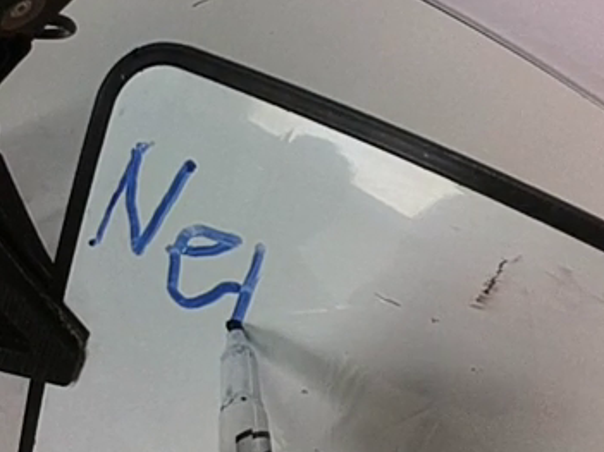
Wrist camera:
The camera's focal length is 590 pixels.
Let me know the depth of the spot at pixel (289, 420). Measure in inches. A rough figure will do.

6 in

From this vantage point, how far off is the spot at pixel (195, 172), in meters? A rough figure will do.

0.14 m

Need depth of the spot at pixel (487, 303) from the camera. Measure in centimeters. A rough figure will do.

12 cm

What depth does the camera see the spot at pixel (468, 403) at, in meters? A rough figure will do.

0.13 m

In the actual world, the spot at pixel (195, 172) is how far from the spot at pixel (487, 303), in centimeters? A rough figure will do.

7 cm

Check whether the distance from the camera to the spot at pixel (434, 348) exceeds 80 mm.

Yes

